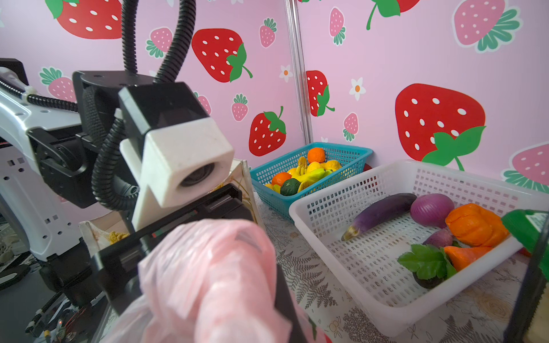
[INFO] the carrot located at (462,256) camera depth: 27.1 centimetres
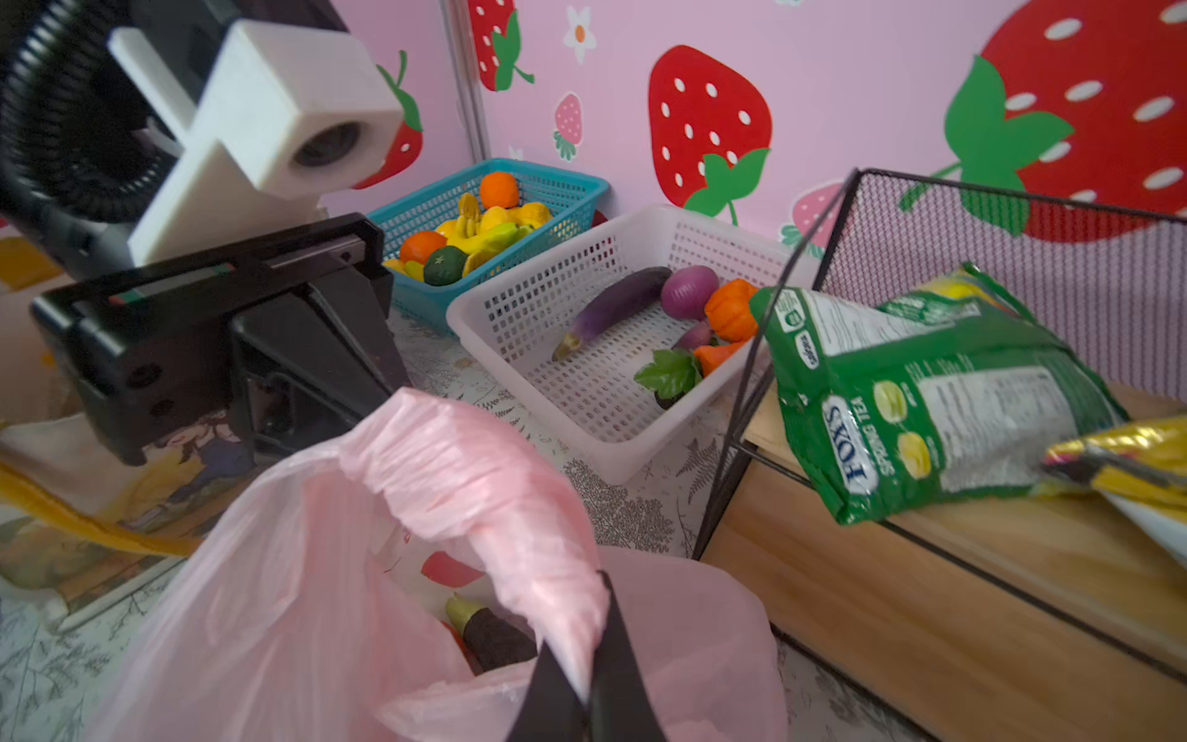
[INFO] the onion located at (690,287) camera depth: 50.5 centimetres
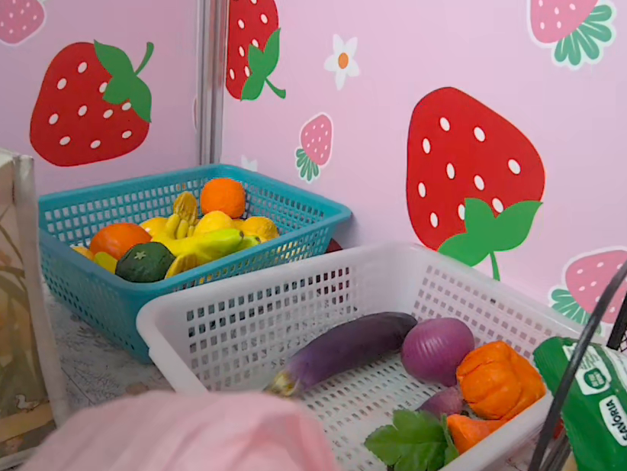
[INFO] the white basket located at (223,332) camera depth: 47.4 centimetres
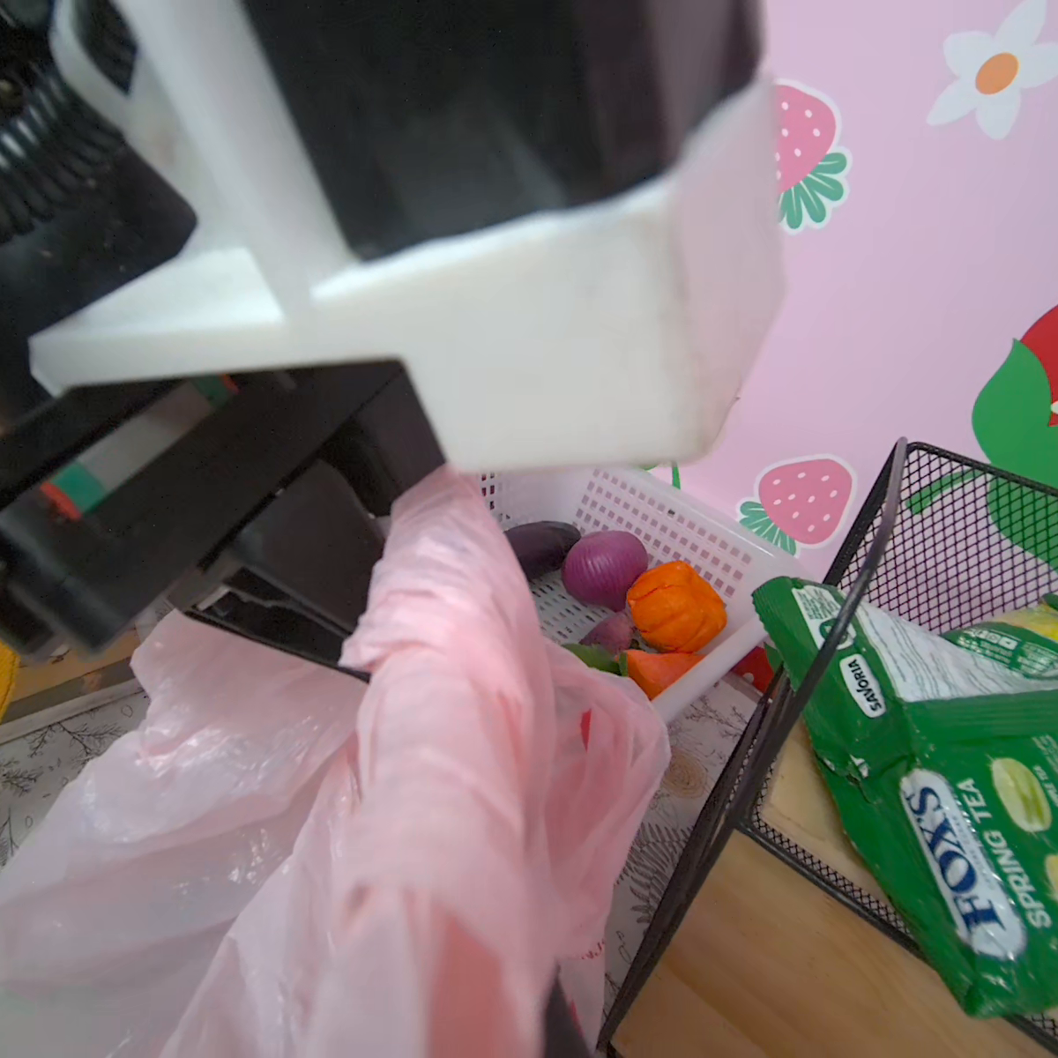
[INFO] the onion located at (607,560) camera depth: 49.7 centimetres
